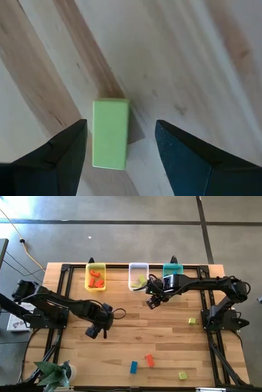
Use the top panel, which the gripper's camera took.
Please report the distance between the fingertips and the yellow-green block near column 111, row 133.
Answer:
Around 4 cm, I'd say.
